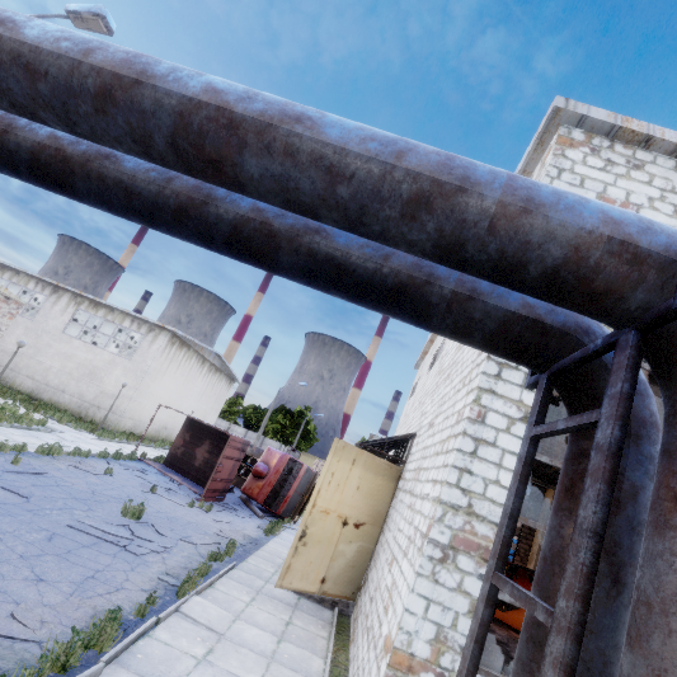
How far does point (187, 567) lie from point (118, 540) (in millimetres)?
1883

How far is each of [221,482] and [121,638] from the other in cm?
1303

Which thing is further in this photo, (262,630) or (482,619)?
(262,630)

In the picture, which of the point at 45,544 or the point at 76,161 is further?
the point at 45,544

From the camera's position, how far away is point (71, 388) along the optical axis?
28650 mm

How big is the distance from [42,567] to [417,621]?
6755 mm

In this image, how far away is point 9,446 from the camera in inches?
544

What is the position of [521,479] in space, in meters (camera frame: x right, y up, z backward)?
(1.29, -1.00, -2.75)

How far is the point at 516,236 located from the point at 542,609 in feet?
6.03

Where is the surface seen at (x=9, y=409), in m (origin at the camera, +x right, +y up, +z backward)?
(-15.09, -3.35, -19.43)

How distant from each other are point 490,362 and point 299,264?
4206mm

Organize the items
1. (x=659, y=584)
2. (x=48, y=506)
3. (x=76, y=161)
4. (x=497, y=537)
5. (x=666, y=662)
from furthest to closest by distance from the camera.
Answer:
(x=48, y=506) > (x=76, y=161) > (x=497, y=537) > (x=659, y=584) > (x=666, y=662)

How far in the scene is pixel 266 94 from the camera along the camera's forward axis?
237cm

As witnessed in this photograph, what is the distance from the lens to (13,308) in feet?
63.9

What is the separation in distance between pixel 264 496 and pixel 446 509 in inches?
667

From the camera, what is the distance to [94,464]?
674 inches

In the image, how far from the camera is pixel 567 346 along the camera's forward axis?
2.87 meters

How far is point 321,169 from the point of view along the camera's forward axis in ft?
7.26

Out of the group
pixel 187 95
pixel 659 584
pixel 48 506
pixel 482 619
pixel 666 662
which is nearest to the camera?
pixel 666 662

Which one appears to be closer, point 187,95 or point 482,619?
point 187,95

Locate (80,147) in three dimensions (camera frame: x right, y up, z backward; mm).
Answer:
(-2114, 1559, -3568)

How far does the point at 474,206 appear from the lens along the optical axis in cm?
206

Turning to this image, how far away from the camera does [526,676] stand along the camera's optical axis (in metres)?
2.34
